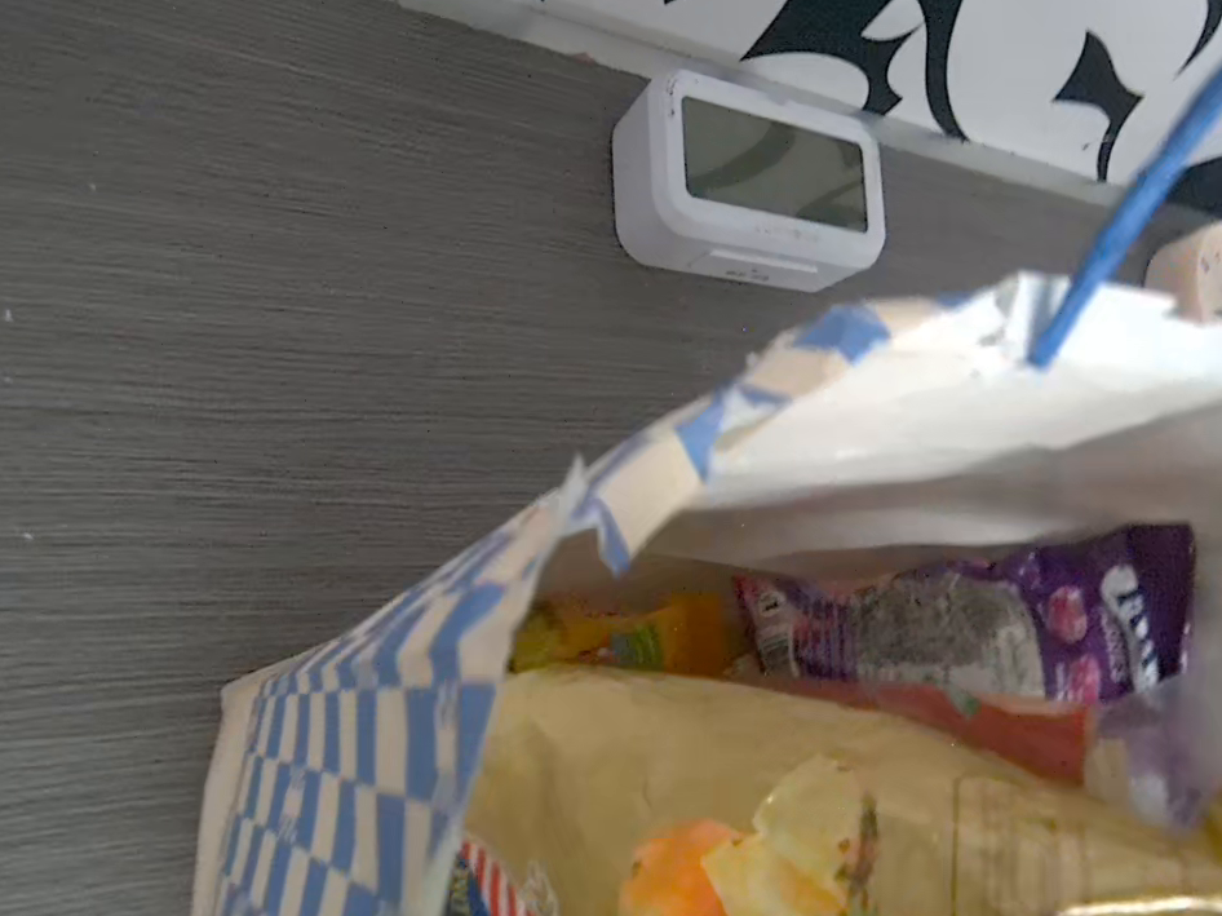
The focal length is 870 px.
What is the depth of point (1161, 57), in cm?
55.4
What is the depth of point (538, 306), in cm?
40.1
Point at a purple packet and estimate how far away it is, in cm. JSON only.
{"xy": [1023, 633], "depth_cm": 26.1}
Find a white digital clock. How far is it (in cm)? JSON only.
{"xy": [748, 176], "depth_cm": 41.2}
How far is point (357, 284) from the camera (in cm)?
36.4
